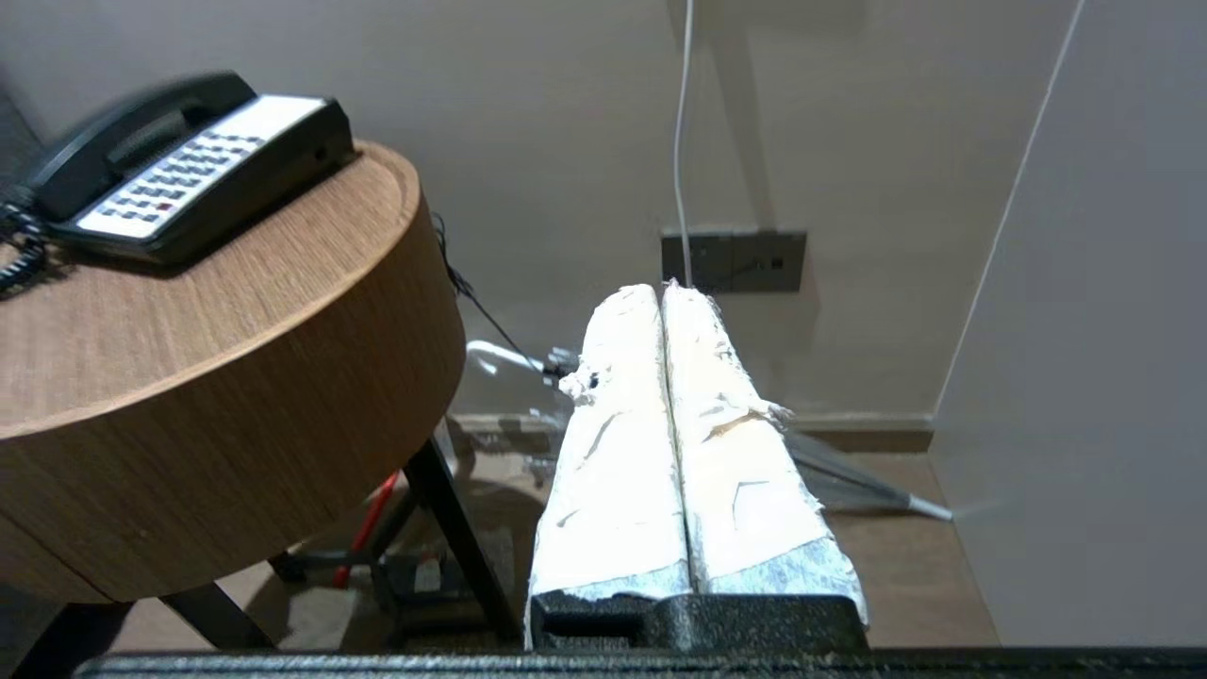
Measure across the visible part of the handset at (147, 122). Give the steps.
Physical span ~ 18.3 cm
Endpoints: (30, 199), (227, 71)
Span in pixels = sqrt((227 - 30)**2 + (199 - 71)**2) = 235 px
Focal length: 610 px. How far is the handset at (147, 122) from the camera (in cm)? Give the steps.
Distance from the camera = focal length * physical span / span in pixels = 610 * 18.3 / 235 = 47.5 cm
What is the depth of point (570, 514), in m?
0.078
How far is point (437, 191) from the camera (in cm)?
72.9
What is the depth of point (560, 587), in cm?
7.0
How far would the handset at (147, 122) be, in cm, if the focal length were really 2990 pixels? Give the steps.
Distance from the camera = focal length * physical span / span in pixels = 2990 * 18.3 / 235 = 232.8 cm
